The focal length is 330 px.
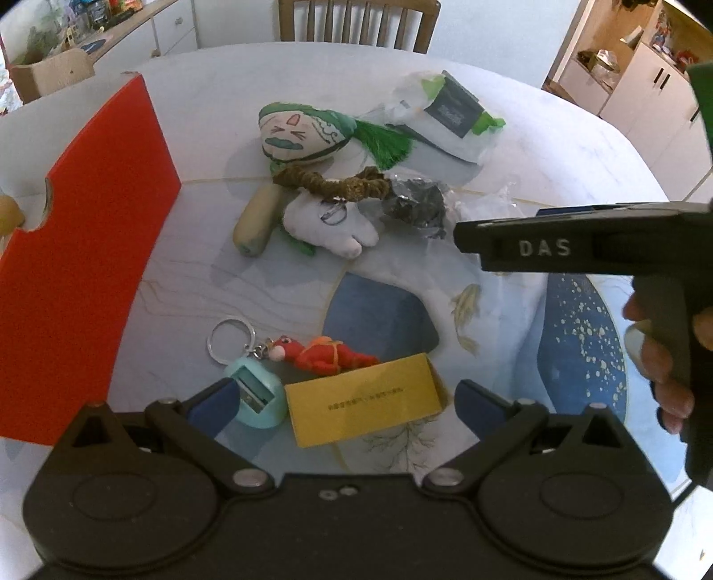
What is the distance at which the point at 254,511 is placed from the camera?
50mm

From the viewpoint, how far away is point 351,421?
13.2 centimetres

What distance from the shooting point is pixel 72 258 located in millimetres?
114

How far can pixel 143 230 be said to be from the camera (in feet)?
0.574

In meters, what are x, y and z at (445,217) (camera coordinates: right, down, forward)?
(0.059, -0.054, 0.197)

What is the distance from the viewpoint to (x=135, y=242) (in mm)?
168

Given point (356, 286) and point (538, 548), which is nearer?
point (538, 548)

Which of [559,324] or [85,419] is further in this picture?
[559,324]

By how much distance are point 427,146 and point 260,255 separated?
170 mm

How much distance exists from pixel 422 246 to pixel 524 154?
0.588 feet

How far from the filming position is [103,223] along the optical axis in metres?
0.133

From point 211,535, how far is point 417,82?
12.12 inches

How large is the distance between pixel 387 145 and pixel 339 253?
0.119 meters

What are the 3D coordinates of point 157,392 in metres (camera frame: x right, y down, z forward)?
(-0.105, 0.048, 0.155)

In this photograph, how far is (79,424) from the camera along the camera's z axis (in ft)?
0.209

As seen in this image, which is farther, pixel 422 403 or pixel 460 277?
pixel 460 277

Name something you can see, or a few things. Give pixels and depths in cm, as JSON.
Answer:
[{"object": "white plush", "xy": [330, 223], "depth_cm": 18.5}, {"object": "teal sharpener keychain", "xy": [256, 397], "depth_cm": 14.6}, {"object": "beige roll", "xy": [256, 223], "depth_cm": 18.4}, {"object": "yellow card box", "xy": [363, 404], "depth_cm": 13.4}, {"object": "red open box", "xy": [80, 250], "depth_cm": 11.9}, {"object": "red toy keychain", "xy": [325, 355], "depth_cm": 15.4}]

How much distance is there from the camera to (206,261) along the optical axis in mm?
191
